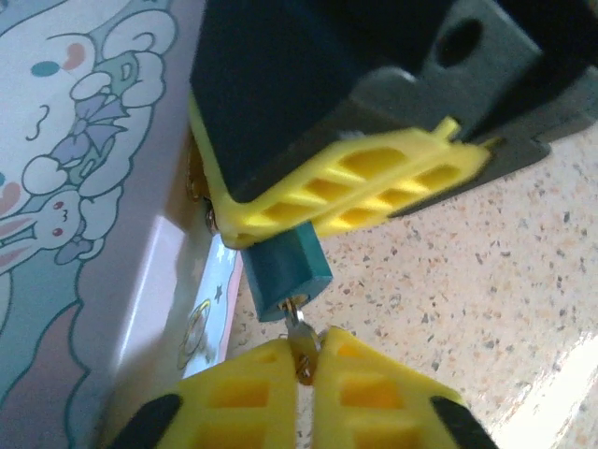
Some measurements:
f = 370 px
### is the key at 297,323 closer than 0.2 m to the camera
yes

### What's the depth to the padlock at 285,271?
0.085 m

### In this picture, how far from the camera is the point at 64,288?
0.074 m

### camera to the point at 217,70 distance pls
0.070 m

### Which would the camera see as farther away: the point at 264,345 or the point at 570,237?
the point at 570,237

